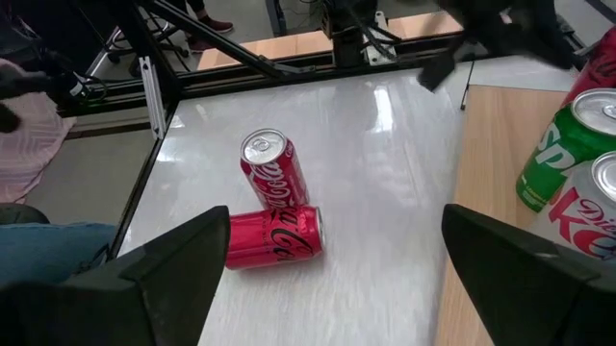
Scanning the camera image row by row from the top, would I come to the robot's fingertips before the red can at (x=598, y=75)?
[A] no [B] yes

A

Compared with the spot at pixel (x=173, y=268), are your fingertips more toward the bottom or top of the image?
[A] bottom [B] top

B

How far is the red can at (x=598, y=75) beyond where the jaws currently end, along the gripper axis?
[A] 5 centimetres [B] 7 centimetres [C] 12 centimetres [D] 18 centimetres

D

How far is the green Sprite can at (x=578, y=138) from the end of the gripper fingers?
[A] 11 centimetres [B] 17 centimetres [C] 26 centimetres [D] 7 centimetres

C

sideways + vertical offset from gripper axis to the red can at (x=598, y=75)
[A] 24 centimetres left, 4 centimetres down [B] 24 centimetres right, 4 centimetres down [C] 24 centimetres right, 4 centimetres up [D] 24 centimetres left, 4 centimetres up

C

